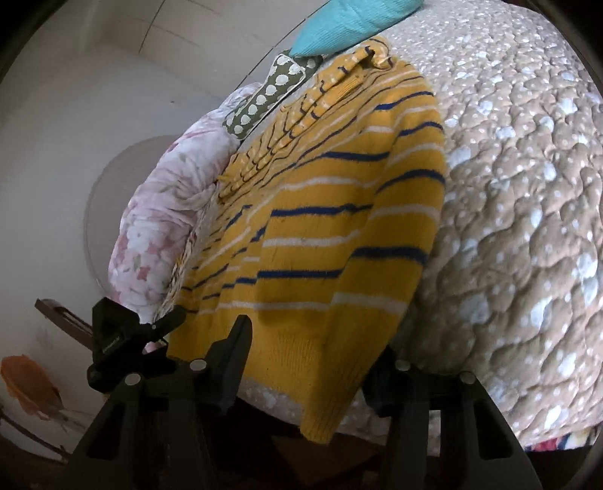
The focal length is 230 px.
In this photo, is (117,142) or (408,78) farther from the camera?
(117,142)

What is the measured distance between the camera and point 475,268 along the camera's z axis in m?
0.067

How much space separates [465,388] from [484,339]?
18 millimetres

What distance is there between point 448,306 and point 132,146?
78.20 inches

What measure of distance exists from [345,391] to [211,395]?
1.95 inches

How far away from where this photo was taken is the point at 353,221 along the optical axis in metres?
0.122

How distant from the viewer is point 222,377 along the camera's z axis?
6.7cm

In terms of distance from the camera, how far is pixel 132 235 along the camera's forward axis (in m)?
0.603

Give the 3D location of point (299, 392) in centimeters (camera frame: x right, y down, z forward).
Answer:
(0.1, 7.1, 10.8)

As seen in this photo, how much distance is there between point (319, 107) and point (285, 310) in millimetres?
258

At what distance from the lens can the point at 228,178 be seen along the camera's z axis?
0.433m

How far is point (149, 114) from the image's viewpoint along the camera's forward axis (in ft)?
4.576

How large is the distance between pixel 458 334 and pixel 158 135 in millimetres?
2108

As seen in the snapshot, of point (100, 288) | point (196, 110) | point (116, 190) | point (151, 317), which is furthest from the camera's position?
point (196, 110)

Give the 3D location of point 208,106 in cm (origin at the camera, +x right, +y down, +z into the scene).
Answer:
(-90.7, -154.6, 185.9)

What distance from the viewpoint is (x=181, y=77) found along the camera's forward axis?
1.647m

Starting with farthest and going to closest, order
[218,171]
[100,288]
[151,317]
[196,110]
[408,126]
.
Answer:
[196,110]
[100,288]
[218,171]
[151,317]
[408,126]

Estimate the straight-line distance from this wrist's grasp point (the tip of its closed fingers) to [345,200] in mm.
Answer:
76

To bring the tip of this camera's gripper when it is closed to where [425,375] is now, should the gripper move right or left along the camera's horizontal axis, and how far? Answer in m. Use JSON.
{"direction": "right", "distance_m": 0.043}

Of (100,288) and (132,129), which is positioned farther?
(132,129)

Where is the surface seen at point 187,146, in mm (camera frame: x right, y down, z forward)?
(-388, -399, 683)

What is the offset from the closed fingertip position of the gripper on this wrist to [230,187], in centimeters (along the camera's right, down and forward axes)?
(-12.9, -17.2, 28.3)

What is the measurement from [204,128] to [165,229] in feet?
1.347

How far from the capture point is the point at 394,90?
137 mm

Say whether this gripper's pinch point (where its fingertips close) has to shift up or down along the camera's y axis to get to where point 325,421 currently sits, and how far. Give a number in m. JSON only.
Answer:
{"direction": "down", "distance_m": 0.031}

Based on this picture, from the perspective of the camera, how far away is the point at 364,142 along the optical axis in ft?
0.462

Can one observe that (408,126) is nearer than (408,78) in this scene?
Yes
